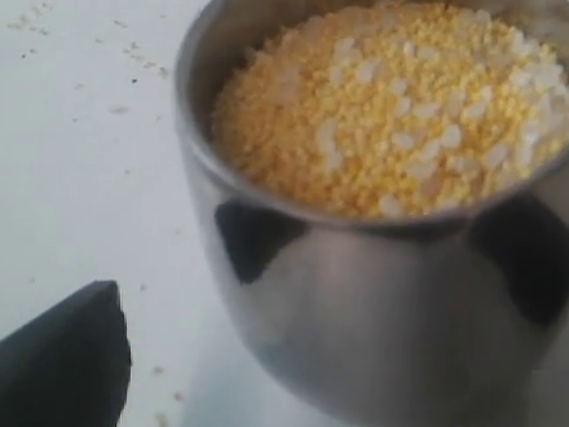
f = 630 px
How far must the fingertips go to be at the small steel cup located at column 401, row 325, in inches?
My estimate: 1.2 in.
